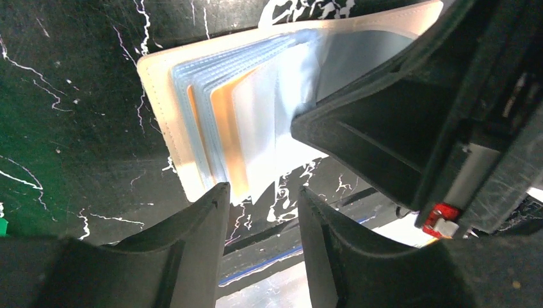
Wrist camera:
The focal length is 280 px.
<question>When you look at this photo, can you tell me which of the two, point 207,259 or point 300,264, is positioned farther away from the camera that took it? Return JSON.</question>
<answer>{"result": "point 300,264"}</answer>
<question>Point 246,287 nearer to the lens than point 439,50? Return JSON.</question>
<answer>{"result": false}</answer>
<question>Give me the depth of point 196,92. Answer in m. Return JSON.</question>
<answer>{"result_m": 0.126}</answer>
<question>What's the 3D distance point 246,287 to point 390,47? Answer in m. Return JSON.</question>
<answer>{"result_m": 0.356}</answer>
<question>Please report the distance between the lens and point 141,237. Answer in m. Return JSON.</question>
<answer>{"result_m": 0.078}</answer>
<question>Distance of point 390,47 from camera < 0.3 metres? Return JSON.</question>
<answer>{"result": true}</answer>
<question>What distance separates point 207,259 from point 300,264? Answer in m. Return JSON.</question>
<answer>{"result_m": 0.350}</answer>
